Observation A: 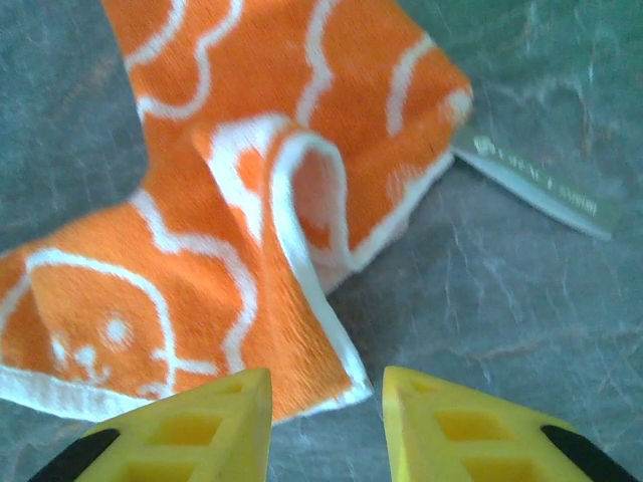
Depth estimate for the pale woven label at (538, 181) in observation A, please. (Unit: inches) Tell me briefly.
About 5.6 inches.

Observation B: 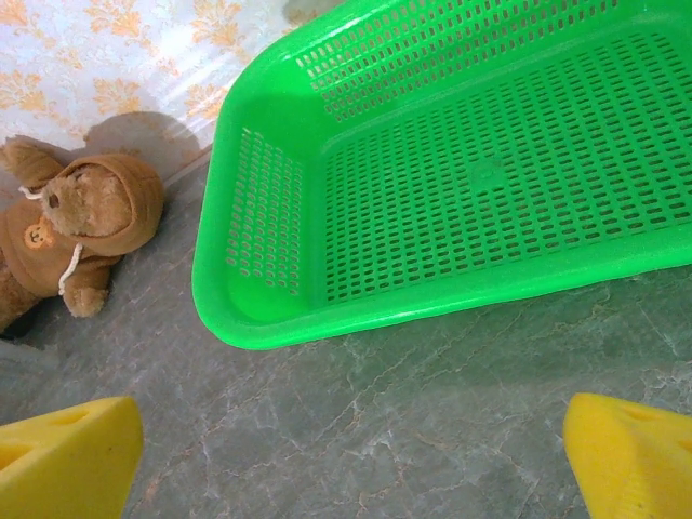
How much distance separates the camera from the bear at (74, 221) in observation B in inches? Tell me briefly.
I'd estimate 17.1 inches.

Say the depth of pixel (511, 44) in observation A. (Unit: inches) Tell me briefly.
About 5.8 inches.

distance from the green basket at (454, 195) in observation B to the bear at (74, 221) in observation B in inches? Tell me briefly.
Straight line: 15.1 inches.

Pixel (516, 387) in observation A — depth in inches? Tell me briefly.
Around 5.6 inches.

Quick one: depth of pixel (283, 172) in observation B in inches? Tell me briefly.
Looks like 14.7 inches.

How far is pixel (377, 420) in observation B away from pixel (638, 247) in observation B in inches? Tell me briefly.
approx 7.4 inches

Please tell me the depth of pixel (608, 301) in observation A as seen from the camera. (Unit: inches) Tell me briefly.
Its depth is about 5.3 inches.

